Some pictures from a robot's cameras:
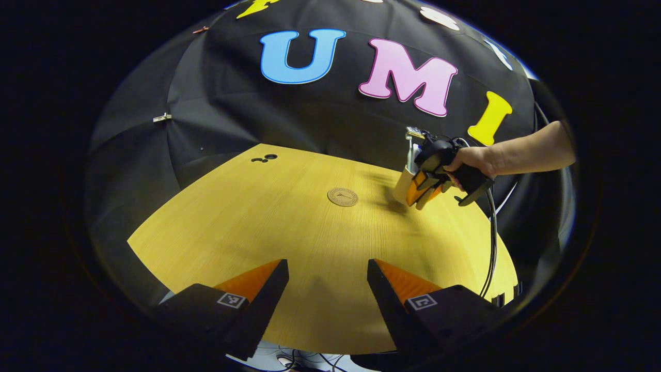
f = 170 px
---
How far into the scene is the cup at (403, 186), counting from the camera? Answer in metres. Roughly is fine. 0.43m
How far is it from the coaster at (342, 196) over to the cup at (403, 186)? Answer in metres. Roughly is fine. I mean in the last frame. 0.18m
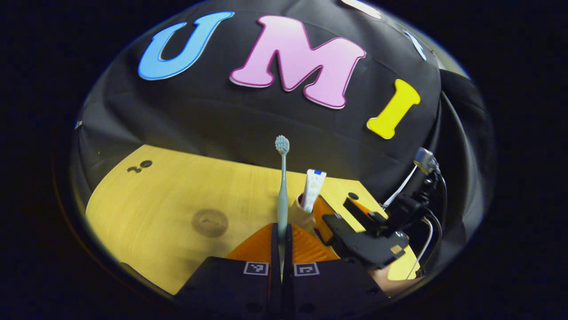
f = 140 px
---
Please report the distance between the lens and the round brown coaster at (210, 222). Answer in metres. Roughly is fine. 0.27m
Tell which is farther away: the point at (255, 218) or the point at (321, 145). the point at (321, 145)
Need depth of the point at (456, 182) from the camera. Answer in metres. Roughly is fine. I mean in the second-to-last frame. 0.26m
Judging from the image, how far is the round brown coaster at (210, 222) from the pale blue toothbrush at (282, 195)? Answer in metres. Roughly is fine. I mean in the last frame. 0.25m
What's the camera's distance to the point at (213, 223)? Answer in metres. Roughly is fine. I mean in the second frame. 0.28m
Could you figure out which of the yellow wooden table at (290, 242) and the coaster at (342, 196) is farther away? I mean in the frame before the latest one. the coaster
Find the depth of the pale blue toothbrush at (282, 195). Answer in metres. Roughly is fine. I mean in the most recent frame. 0.14m
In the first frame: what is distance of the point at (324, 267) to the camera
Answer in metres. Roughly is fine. 0.27m
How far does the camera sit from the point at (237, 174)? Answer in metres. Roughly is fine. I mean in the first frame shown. 0.48m
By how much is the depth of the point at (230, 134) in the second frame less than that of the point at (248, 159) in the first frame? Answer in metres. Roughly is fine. 0.15m
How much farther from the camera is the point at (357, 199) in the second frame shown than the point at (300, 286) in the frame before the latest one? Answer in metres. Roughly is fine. 0.33m
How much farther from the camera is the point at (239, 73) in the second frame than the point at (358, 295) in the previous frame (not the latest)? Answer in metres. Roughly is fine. 0.08m
